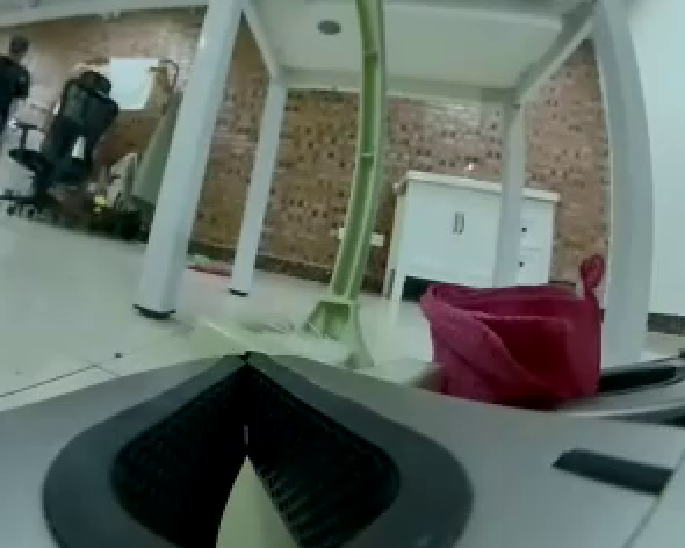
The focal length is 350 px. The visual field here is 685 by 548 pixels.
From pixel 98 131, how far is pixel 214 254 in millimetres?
1302

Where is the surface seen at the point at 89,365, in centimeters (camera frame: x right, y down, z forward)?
(-24.2, 10.6, 29.9)

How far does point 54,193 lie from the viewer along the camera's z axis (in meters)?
2.029

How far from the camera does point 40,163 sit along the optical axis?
5.364 feet

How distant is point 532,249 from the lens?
88.54 inches

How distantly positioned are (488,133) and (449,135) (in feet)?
1.082

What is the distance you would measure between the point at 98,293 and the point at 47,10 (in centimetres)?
487.9

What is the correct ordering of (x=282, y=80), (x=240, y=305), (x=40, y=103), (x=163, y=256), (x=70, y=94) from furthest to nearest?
(x=40, y=103) > (x=70, y=94) > (x=282, y=80) > (x=240, y=305) > (x=163, y=256)

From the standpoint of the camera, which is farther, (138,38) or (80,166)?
(138,38)

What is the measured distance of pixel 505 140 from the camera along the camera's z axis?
103.7cm

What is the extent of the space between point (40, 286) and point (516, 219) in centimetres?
116.8

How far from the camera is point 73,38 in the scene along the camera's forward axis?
2546 millimetres

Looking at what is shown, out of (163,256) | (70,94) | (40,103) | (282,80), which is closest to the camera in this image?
(163,256)

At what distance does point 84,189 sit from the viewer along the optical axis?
6.837 feet

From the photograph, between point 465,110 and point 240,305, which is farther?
point 465,110

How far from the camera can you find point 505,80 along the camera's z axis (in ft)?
3.043

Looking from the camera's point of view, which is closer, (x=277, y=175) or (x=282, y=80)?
(x=282, y=80)

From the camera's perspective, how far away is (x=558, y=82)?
2.705m

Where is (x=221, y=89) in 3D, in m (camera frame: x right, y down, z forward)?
(-0.201, -0.321, 0.531)

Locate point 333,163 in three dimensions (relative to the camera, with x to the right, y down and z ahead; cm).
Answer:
(-4.8, -83.8, 265.1)

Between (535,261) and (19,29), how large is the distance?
604.6cm

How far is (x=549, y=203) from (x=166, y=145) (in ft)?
8.761

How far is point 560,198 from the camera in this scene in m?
2.716
